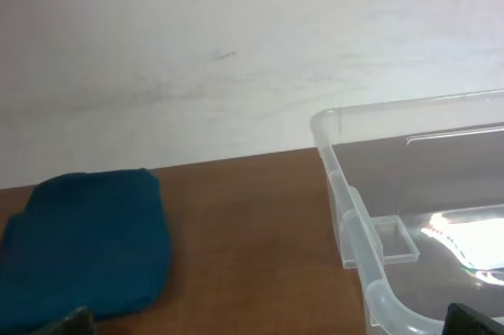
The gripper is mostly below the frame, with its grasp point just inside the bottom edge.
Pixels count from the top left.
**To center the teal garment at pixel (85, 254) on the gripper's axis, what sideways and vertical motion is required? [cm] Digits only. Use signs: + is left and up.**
[19.0, -13.7]

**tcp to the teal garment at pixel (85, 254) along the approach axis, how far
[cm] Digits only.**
22.8

